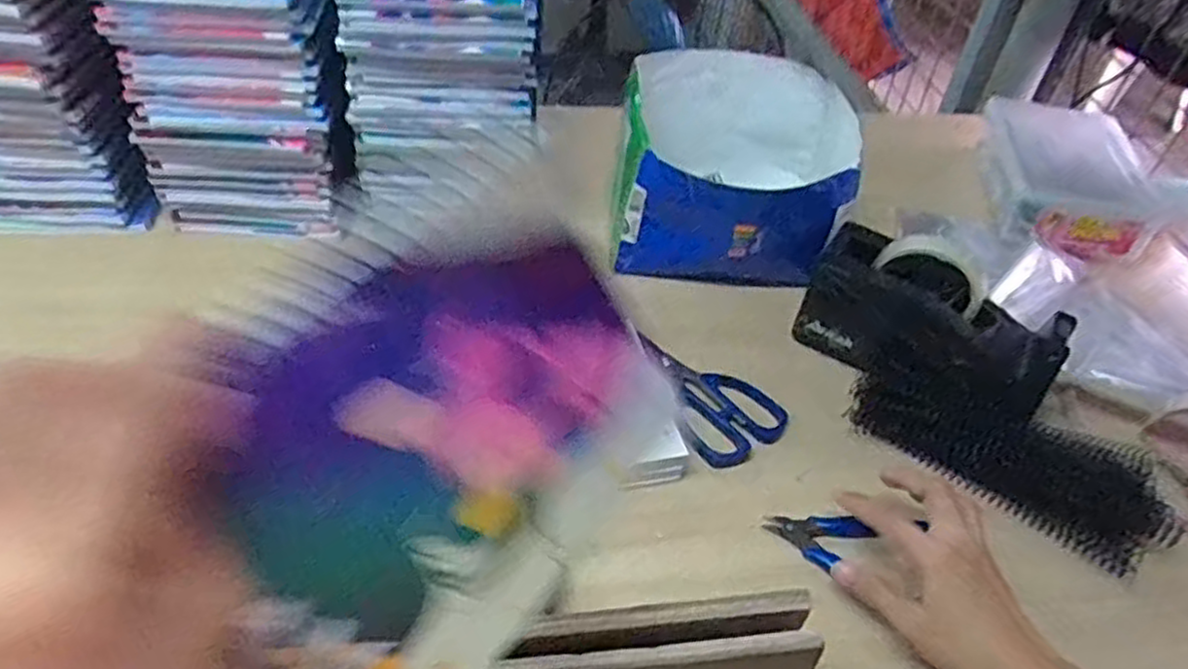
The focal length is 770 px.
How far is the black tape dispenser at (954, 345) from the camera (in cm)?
62.3
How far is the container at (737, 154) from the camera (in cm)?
73.7
